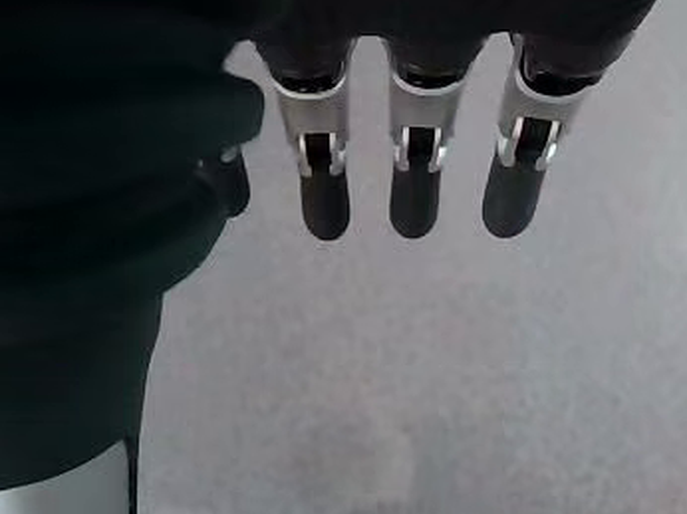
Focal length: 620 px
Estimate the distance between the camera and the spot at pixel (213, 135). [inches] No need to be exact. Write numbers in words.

Three inches.

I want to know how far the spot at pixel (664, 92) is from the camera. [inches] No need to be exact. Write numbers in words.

Twenty-six inches.

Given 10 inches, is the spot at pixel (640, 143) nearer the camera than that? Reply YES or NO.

NO.

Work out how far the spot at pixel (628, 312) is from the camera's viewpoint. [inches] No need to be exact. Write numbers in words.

Twenty-three inches.

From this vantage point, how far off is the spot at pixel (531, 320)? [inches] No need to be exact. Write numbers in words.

Twenty-three inches.

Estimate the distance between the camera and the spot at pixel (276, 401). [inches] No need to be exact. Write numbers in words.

Twenty-two inches.

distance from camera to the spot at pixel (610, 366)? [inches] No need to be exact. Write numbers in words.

Twenty-two inches.

